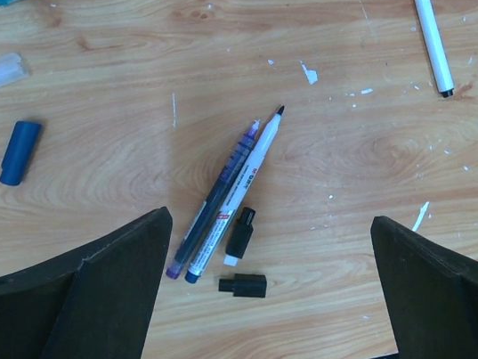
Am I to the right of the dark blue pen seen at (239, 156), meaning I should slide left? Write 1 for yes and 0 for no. 1
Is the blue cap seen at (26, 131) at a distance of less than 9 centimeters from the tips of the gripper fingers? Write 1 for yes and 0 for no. 0
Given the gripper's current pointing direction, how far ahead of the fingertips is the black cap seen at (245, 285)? 1.5 centimeters
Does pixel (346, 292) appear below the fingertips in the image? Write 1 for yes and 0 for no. 1
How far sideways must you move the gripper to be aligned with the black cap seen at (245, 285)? Left by 1.8 centimeters
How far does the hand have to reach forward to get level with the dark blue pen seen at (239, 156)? 7.6 centimeters
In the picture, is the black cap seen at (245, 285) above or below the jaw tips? Below
